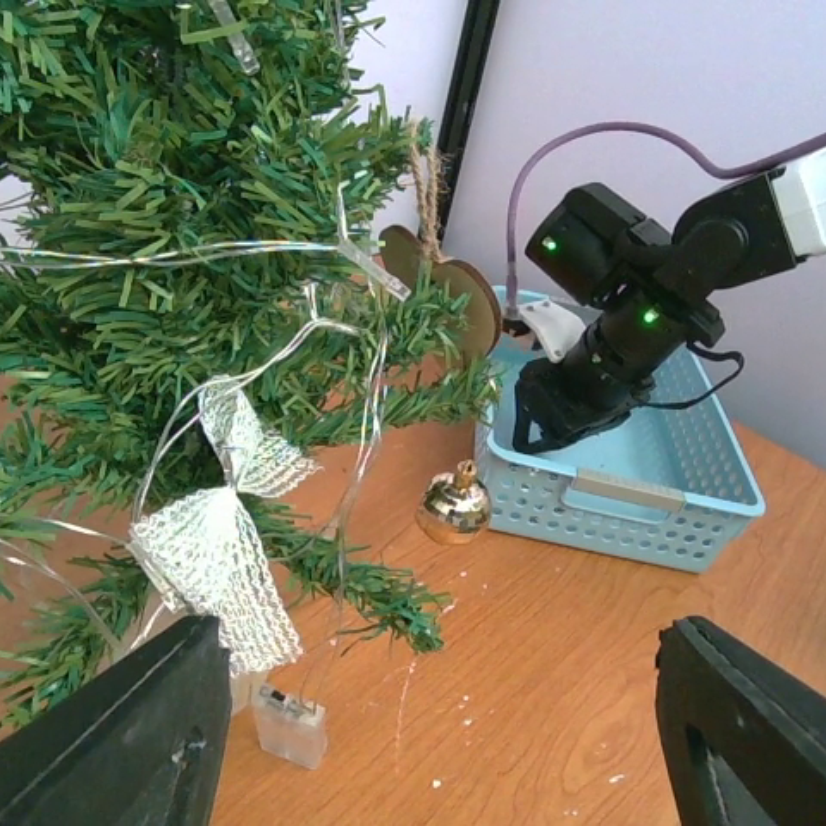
Prompt: Would the tree at (121,107) need a longer hook than the small gold bell at (453,511) to pull it in to the camera?
Response: No

Prompt: Which vertical line of a 3x3 composition grid lies farther from the pale blue basket at (659,489): left or right?
Response: Left

Prompt: When the small gold bell at (453,511) is spotted after the tree at (121,107) during a straight side-to-side glance across the photo, toward which side, left or right, is the glance moving?
Response: Right

Prompt: If the robot clears objects from right to left in the image, which does it pick first, the small gold bell at (453,511) or the tree at (121,107)?
Response: The small gold bell

Prompt: Would a stick that only spans the distance from the camera to the tree at (121,107) be long enough to touch the small gold bell at (453,511) from the camera?
Response: No

Prompt: Measured horizontally, which side edge of the photo is a shorter distance from the pale blue basket at (659,489): left or right?
Response: Right

